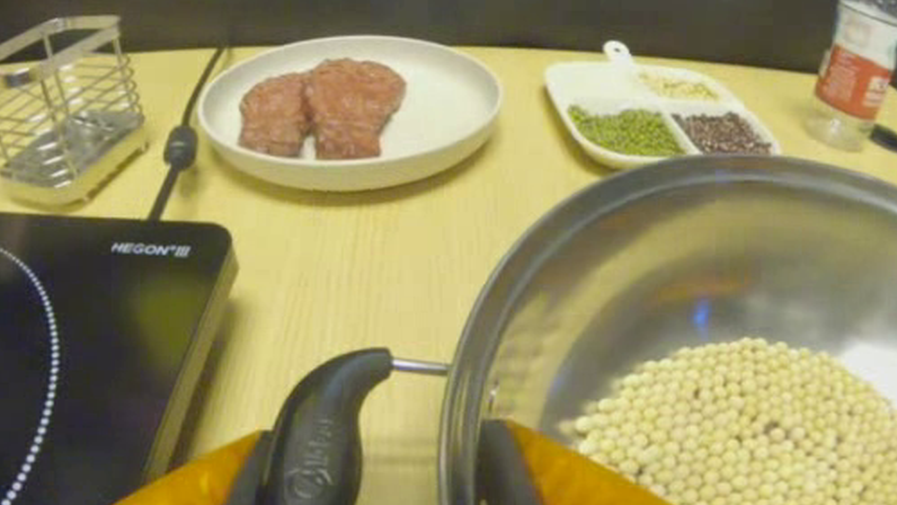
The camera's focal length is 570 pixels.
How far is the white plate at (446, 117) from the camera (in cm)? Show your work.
True span ≈ 21.7 cm
Opposite edges: (198, 113), (497, 113)
Span in pixels = 497 - 198 = 299 px
Distance = focal length * true span / span in pixels = 570 * 21.7 / 299 = 41.4 cm
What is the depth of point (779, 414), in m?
0.18
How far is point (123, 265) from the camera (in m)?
0.22
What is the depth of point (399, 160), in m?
0.33
